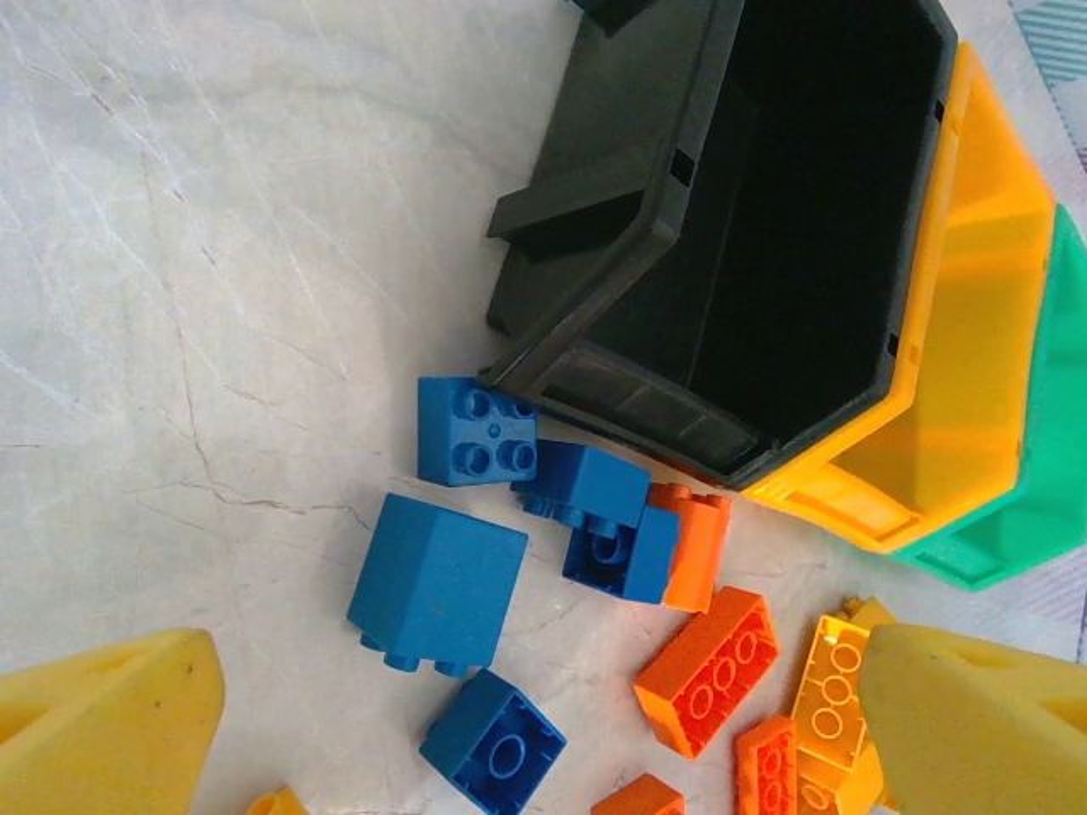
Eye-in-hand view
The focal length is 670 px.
To get the blue brick at x=478, y=433 over to the orange lego at x=688, y=691, would it have to go right or left in the image? Answer: right
Would a person carrying the blue lego at x=493, y=746 over to the orange lego at x=688, y=691 have to move it toward the right or the left side of the photo? Answer: right
For grasp planning: is the width of the blue brick at x=478, y=433 more than 1.6cm? Write 1 for yes and 0 for no. Answer: 1
As seen in the frame, should the blue brick at x=478, y=433 be carried up or down to reach the orange lego at x=688, y=691? Answer: down
Looking at the picture, is the blue brick at x=478, y=433 down or up from the blue lego at x=493, y=746? Just say which. Answer: up
